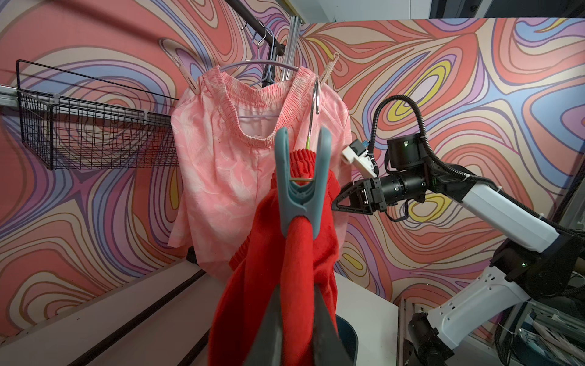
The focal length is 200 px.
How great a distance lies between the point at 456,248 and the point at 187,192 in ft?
2.81

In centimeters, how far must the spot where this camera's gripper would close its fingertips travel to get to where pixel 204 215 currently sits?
37.2

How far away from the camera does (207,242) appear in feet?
1.47

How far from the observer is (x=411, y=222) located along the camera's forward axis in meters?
0.76

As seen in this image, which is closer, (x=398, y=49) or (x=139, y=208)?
(x=139, y=208)

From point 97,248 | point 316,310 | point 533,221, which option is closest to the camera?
point 316,310

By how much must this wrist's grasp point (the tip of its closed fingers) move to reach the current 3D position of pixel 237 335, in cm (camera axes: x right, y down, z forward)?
(-3.0, 2.6, 1.2)

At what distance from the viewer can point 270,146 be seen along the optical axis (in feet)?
1.52

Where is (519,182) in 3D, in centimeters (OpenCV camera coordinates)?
(69.0, 0.6, 62.2)

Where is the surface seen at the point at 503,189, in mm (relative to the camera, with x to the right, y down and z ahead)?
(659, 28, 640)

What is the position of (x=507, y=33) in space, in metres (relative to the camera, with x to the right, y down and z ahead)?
(0.630, -0.405, 0.600)

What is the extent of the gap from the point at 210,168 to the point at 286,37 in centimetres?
74.7

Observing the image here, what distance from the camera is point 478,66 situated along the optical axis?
0.64m

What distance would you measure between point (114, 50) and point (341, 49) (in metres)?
0.73

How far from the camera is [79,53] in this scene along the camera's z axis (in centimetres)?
41.5

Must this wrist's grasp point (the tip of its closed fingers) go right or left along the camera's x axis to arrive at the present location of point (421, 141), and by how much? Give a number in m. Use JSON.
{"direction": "right", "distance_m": 0.265}

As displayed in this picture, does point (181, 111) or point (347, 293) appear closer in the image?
point (181, 111)

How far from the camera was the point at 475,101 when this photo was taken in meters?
0.65

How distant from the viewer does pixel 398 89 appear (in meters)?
0.74

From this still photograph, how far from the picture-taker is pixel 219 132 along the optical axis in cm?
45.4

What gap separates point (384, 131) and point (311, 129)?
1.546ft

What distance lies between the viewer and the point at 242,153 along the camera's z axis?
47.8 cm

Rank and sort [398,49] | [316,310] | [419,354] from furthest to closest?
[398,49] → [419,354] → [316,310]

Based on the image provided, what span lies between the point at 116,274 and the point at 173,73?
0.56 m

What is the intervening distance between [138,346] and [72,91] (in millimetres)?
527

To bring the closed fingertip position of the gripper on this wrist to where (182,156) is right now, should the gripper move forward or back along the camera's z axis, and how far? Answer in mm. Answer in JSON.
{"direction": "forward", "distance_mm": 315}
